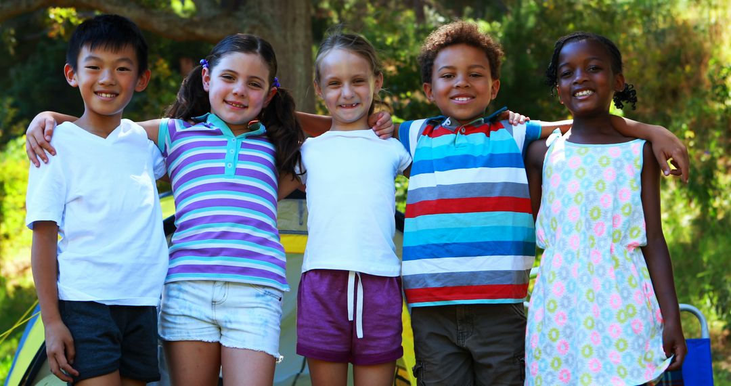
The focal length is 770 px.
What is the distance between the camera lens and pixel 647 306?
217cm

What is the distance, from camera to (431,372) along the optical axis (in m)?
2.34

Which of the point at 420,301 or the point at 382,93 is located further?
the point at 382,93

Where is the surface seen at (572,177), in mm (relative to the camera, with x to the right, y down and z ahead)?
(611, -45, 2273)

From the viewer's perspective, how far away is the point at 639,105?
7.93 m

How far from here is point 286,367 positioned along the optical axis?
3.33 m

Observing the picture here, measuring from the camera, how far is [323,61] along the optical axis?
2537mm

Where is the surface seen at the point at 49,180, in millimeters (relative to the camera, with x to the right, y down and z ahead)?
(-860, -34, 2102)

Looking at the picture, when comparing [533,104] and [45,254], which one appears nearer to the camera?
[45,254]

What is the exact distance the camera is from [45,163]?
83.5 inches

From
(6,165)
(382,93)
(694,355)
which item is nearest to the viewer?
(694,355)

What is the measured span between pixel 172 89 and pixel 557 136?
5.74m

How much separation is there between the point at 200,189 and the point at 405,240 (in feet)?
2.15

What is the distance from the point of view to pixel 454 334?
2.34m

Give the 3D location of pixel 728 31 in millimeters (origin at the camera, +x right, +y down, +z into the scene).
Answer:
(3747, -1666, 7965)

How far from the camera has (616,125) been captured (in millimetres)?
2346

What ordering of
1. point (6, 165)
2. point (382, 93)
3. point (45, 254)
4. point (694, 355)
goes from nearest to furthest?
1. point (45, 254)
2. point (694, 355)
3. point (382, 93)
4. point (6, 165)

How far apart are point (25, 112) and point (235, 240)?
9.27 meters

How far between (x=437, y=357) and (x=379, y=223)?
440 millimetres

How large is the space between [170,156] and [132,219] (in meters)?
0.32

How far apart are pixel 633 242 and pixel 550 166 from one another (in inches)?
12.9

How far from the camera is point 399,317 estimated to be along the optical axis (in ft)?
7.71
